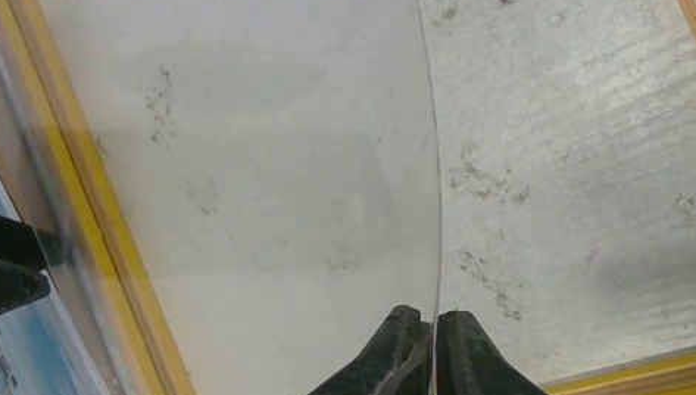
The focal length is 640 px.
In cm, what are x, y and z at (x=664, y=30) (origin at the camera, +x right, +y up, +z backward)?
(7.9, 4.2, -15.2)

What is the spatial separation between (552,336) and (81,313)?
1.062 feet

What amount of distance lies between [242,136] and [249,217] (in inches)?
1.36

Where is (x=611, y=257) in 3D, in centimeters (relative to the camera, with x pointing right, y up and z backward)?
(7.4, -1.7, -17.0)

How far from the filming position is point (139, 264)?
35.1 cm

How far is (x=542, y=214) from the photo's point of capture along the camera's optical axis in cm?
18.4

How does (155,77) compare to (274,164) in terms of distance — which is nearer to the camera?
(274,164)

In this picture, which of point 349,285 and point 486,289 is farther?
point 349,285

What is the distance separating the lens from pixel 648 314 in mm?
165

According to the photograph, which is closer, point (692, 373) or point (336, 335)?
point (692, 373)

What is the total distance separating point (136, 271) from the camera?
36.1cm

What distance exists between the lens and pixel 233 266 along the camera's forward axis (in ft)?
0.98

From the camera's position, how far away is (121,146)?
0.35 metres

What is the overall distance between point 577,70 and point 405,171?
7.0cm

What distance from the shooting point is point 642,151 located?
6.31 inches

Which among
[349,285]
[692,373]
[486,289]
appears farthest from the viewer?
[349,285]

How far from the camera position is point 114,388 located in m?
0.41

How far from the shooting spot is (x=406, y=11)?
208 mm

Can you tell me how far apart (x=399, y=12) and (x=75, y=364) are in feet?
1.13

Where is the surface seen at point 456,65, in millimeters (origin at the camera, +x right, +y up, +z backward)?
(34, 41, -198)

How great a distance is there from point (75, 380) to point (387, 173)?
321 millimetres

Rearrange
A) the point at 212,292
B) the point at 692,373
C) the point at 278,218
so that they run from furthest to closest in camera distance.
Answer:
the point at 212,292 > the point at 278,218 > the point at 692,373

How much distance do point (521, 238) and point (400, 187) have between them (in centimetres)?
4.9
